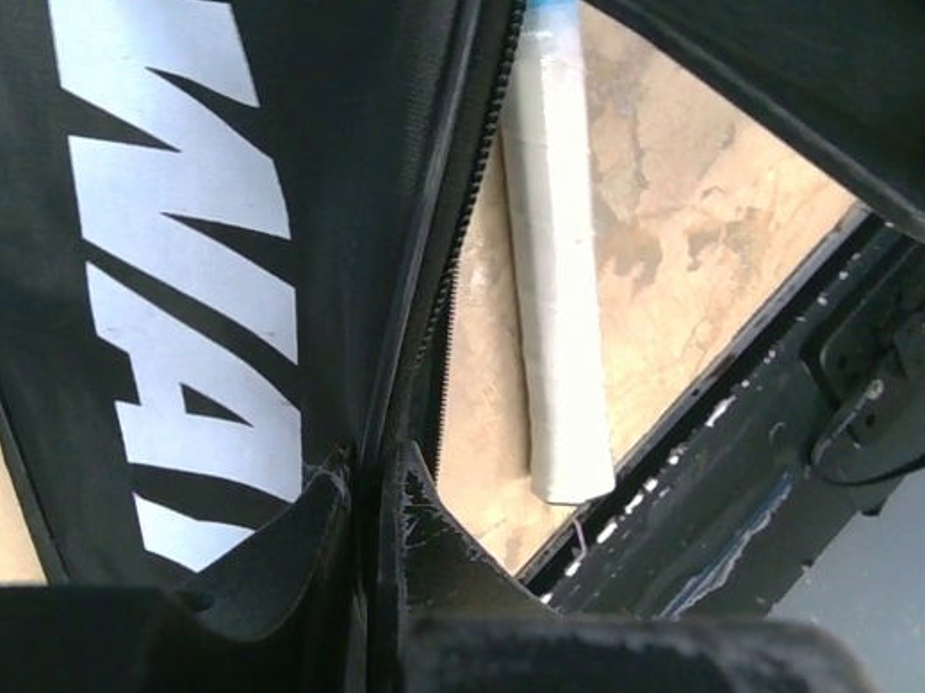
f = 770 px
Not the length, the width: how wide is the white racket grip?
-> 2.5 cm
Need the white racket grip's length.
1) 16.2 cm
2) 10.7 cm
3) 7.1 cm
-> 1)
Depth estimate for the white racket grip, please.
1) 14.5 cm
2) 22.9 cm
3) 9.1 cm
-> 2)
